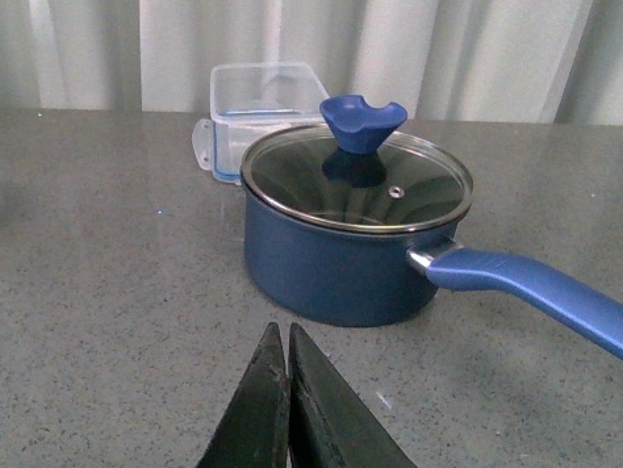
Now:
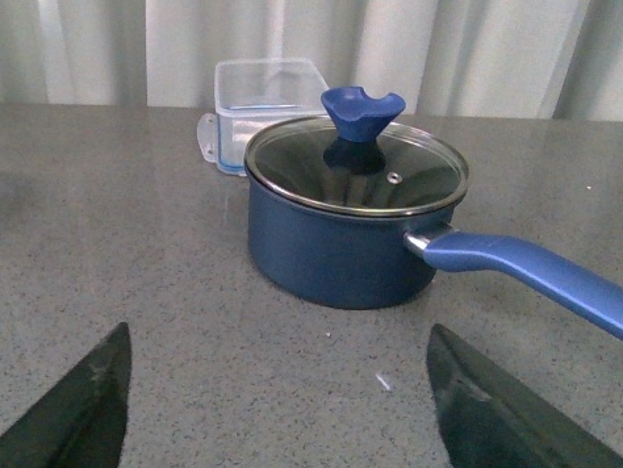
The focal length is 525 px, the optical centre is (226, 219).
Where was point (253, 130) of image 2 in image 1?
[249, 138]
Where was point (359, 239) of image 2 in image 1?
[360, 256]
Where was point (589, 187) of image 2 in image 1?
[593, 195]
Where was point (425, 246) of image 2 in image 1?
[428, 264]
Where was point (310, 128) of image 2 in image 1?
[308, 137]
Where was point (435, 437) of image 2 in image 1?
[441, 465]
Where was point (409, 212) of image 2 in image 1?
[412, 228]
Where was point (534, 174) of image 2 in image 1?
[537, 181]
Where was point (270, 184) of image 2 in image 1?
[266, 198]
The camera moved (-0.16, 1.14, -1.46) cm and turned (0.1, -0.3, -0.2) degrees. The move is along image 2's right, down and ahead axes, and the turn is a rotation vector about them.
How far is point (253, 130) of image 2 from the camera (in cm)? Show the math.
Same point in image 1: (249, 138)
Lens distortion: small
Without the rotation = (249, 138) rotated by (-0.1, 0.3, 0.2) degrees = (252, 139)
Disparity in y = 139 - 130 = 9 px, too small to triangulate
Depth ≈ 55.8 cm
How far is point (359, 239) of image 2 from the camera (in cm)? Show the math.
Same point in image 1: (360, 256)
Lens distortion: small
Without the rotation = (360, 256) rotated by (-0.1, 0.3, 0.2) degrees = (363, 257)
Disparity in y = 257 - 239 = 18 px
Pixels from centre = 257 - 219 = 38 px
Depth = (focal length * move down - pixels from centre * move ahead) / disparity = (525 * 1.14 - 38 * (-1.46)) / 18 = (598.5 - (-55.48)) / 18 = 653.98 / 18 = 36.3 cm
